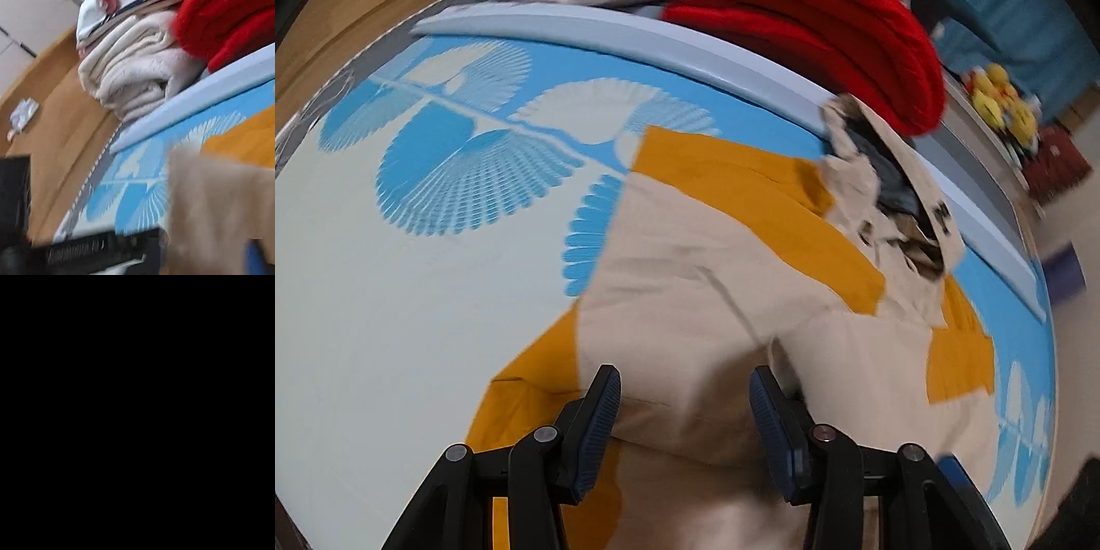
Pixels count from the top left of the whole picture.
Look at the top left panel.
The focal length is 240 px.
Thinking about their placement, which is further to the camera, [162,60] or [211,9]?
[162,60]

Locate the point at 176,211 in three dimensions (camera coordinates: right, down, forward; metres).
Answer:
(0.020, 0.040, 0.126)

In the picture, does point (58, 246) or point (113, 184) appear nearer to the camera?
point (58, 246)

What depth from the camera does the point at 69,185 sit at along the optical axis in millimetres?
1074

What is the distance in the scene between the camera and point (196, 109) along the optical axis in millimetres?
616

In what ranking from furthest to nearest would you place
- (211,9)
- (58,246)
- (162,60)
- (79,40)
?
(79,40) > (162,60) > (211,9) > (58,246)

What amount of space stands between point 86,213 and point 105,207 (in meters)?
0.169

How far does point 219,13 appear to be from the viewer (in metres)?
0.534

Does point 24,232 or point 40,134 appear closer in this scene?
point 24,232

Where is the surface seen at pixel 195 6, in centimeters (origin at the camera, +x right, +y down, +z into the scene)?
(12.2, -34.0, 54.5)

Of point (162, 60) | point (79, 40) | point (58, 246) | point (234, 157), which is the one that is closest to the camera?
point (58, 246)

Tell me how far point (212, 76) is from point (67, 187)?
30.91 inches

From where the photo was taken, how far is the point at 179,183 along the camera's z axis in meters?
0.132

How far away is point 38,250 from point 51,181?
96.6cm

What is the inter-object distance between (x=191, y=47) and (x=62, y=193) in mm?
803

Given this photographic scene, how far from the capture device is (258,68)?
47.9 centimetres

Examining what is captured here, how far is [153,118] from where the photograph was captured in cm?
80.0

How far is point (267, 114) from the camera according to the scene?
1.163 ft

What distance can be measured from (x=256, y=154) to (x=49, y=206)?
95.3cm

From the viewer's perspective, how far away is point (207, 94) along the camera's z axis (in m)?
0.598

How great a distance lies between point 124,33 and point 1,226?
803 millimetres

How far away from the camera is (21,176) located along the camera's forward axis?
0.177 m

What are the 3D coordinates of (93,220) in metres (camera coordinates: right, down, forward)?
(-0.149, 0.254, 0.739)
